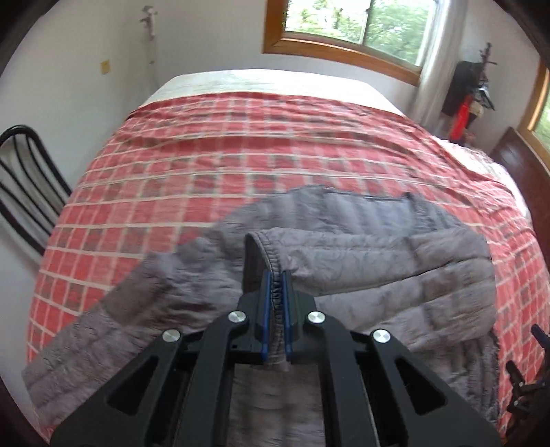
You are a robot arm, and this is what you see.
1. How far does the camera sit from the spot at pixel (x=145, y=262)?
Roughly 19.9 centimeters from the viewpoint.
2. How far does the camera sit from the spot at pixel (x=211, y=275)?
Roughly 21.8 centimeters from the viewpoint.
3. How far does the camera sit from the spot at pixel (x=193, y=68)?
Roughly 121.1 centimeters from the viewpoint.
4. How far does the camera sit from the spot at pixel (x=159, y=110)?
Roughly 49.3 centimeters from the viewpoint.
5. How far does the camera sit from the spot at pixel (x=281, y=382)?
Roughly 15.8 centimeters from the viewpoint.
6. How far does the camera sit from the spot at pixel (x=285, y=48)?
Roughly 121.4 centimeters from the viewpoint.
